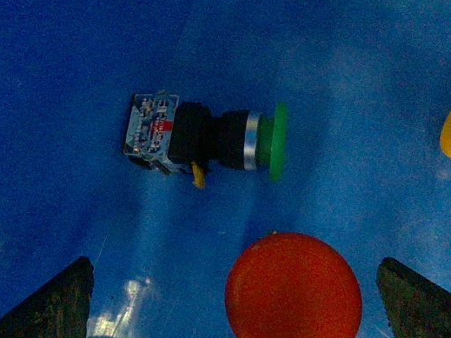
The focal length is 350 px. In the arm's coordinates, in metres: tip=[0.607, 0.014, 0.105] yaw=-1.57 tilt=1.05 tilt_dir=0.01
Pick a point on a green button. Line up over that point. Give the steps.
Green button: pixel (208, 139)
Where the gripper would land: (234, 253)
Offset right in the image ≈ -0.006 m
Offset up in the image ≈ 0.073 m
Image right, in the arm's axes = (cos(yaw), sin(yaw)) = (cos(-1.57), sin(-1.57)) = (0.001, -1.000)
Image up, in the arm's axes = (-sin(yaw), cos(yaw)) = (1.000, 0.001)
Move = offset right × image right + offset up × image up = -0.006 × (0.001, -1.000) + 0.073 × (1.000, 0.001) = (0.073, 0.006) m
Target = tip + move = (0.607, 0.014) + (0.073, 0.006) = (0.680, 0.020) m
Length of the move = √(0.073² + 0.006²) = 0.073 m
Lined up before the move (within 0.02 m)? 0.073 ≥ 0.02, so no
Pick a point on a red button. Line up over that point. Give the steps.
Red button: pixel (294, 301)
Where the gripper would land: (234, 253)
Offset right in the image ≈ 0.015 m
Offset up in the image ≈ -0.014 m
Image right, in the arm's axes = (cos(yaw), sin(yaw)) = (cos(-1.57), sin(-1.57)) = (0.001, -1.000)
Image up, in the arm's axes = (-sin(yaw), cos(yaw)) = (1.000, 0.001)
Move = offset right × image right + offset up × image up = 0.015 × (0.001, -1.000) + (-0.014) × (1.000, 0.001) = (-0.014, -0.015) m
Target = tip + move = (0.607, 0.014) + (-0.014, -0.015) = (0.593, -0.001) m
Length of the move = √((-0.014)² + (-0.015)²) = 0.021 m
Lined up before the move (within 0.02 m)? 0.021 ≥ 0.02, so no
